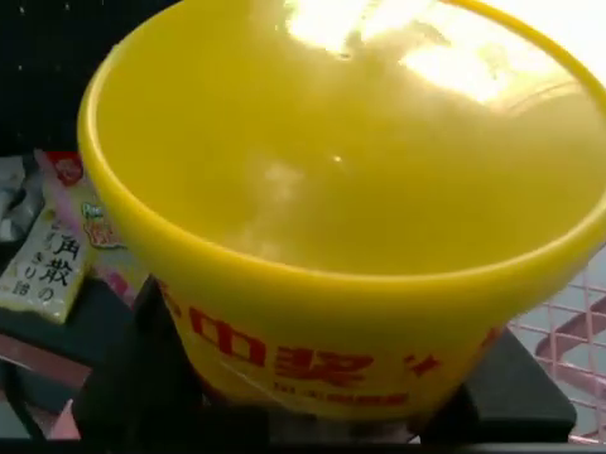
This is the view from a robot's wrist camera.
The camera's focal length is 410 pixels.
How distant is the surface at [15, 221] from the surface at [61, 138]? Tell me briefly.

Roughly 0.148 m.

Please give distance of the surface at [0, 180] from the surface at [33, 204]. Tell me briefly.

~0.064 m

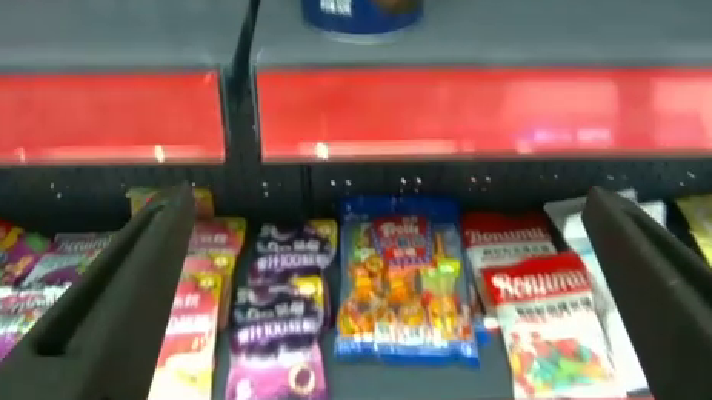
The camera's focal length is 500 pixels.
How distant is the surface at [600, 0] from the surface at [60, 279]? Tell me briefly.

Roughly 0.643 m.

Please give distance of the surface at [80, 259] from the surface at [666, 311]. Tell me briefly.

~0.705 m

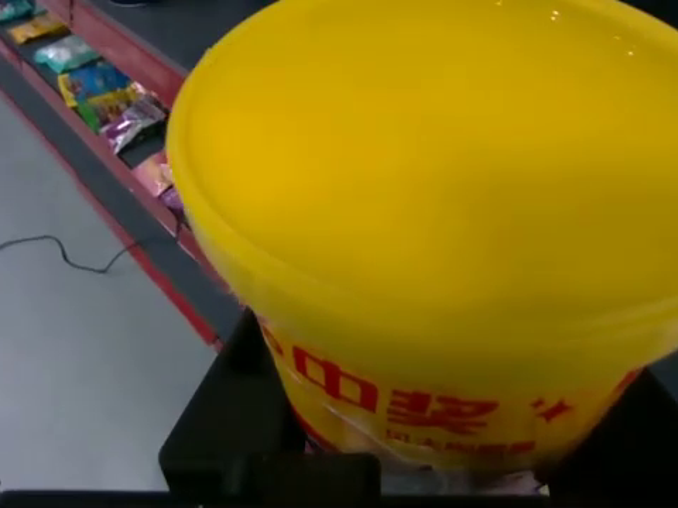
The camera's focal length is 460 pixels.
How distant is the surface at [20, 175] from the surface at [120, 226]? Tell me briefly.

Roughly 0.580 m.

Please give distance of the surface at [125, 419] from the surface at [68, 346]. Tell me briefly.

~0.303 m

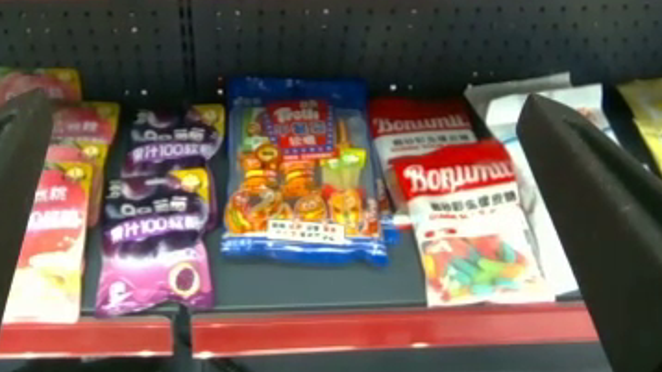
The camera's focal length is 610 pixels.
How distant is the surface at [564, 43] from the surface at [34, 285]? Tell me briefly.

Roughly 0.644 m.

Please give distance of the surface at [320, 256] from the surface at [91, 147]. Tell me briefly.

~0.279 m

